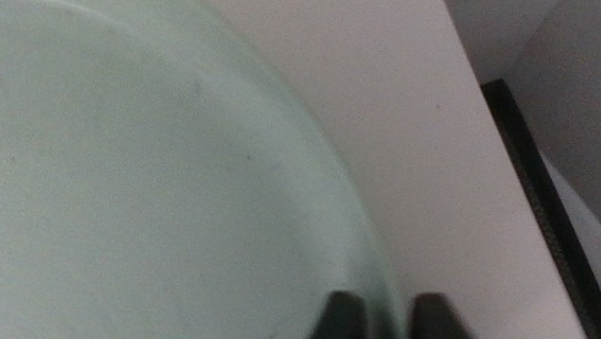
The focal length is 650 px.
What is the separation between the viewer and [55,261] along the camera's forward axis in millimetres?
133

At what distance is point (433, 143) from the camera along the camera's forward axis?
12.8 cm

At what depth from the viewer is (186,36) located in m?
0.133

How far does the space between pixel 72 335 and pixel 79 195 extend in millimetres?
28

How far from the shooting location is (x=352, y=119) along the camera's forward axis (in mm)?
131

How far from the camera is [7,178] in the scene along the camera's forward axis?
0.444ft

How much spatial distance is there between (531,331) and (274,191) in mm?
57

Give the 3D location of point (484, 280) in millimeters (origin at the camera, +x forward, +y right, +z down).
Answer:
(125, 36, 22)

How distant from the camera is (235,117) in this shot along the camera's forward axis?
13.1cm

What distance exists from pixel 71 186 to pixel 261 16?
0.051 metres

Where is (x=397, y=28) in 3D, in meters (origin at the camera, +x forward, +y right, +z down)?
(0.131, 0.019, -0.028)

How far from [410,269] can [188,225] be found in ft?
0.147

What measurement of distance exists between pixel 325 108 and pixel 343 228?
0.024m

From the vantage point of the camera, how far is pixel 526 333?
0.123 meters

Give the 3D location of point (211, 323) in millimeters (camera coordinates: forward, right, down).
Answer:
(130, -17, 30)

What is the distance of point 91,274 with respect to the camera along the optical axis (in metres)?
0.132

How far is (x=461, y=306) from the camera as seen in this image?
126 mm

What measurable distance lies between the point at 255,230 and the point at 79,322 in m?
0.039
